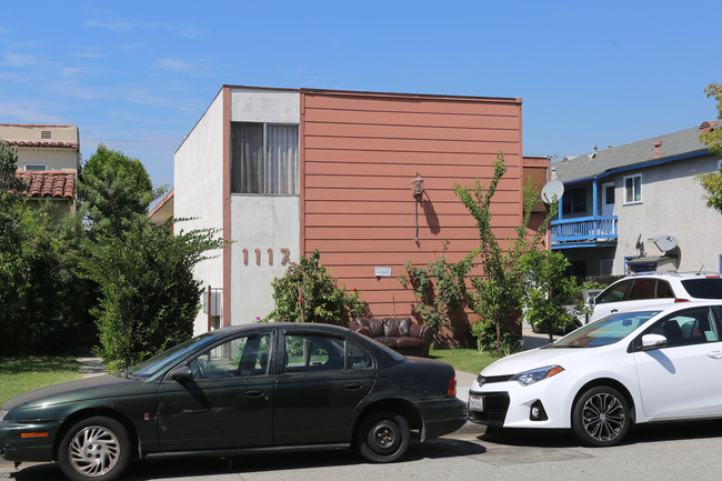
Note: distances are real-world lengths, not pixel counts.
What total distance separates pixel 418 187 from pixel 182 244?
699cm

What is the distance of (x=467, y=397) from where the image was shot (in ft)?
35.8

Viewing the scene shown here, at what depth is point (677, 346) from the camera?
8555mm

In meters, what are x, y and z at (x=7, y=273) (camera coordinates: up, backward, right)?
(-0.67, -15.06, -7.15)

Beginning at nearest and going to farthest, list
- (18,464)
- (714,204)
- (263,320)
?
(18,464) → (263,320) → (714,204)

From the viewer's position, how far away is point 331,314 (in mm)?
16078

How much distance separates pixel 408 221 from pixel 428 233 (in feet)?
1.85

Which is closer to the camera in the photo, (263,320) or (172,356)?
(172,356)

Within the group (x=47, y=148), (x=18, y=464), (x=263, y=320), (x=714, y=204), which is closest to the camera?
(x=18, y=464)

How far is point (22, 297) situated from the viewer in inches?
651

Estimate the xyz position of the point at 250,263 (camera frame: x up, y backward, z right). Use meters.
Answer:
(-0.51, -16.41, -2.43)

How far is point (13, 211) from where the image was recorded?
15000 millimetres

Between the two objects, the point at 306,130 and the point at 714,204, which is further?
the point at 714,204

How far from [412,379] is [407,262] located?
9772mm

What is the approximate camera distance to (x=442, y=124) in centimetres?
1781

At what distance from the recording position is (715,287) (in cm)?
1299

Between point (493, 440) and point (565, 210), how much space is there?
3179 cm

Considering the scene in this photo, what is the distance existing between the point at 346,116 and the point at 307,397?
429 inches

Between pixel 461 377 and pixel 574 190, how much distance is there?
27.2 metres

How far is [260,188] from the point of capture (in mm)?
16828

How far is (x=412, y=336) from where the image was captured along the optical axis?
1628 cm

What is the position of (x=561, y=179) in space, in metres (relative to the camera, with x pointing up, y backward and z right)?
(3.11, -37.91, 10.20)

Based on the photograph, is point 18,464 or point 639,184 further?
point 639,184
